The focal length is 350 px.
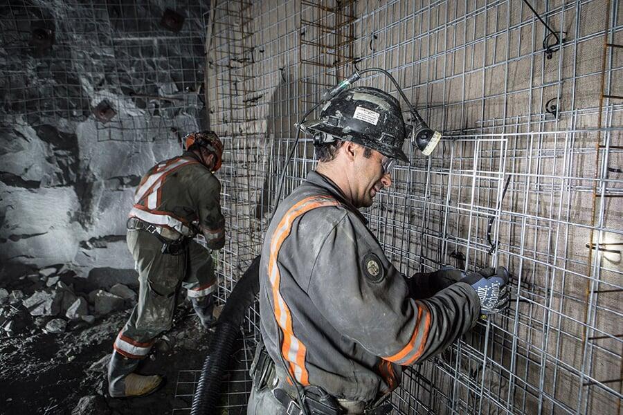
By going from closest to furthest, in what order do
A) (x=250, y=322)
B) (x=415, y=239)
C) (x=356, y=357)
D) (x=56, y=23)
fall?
(x=356, y=357)
(x=415, y=239)
(x=250, y=322)
(x=56, y=23)

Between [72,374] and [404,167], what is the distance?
3.48 m

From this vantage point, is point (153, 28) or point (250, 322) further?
point (153, 28)

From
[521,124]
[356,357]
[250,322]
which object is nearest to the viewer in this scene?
[356,357]

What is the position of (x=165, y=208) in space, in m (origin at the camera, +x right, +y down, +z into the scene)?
(-1.25, 0.01, 3.01)

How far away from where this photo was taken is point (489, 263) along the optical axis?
5.95 ft

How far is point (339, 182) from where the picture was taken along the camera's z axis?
137 centimetres

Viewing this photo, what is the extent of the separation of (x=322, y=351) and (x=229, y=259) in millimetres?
3184

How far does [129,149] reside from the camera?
476cm

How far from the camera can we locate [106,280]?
481cm

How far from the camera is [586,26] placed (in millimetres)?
1411

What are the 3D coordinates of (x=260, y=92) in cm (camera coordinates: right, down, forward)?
(-55, -125, 382)

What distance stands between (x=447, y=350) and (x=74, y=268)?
484cm

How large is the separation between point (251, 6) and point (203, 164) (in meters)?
1.93

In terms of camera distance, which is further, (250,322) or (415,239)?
(250,322)

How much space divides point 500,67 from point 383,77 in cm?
83

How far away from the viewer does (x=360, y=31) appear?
261cm

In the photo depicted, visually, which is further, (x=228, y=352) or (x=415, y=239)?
(x=228, y=352)

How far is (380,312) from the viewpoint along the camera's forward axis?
1054mm

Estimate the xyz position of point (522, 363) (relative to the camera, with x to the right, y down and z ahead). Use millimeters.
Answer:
(1017, 753, 1696)

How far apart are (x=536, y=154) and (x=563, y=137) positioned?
0.39ft

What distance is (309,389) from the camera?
1.27m

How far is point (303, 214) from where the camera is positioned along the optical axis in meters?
1.15
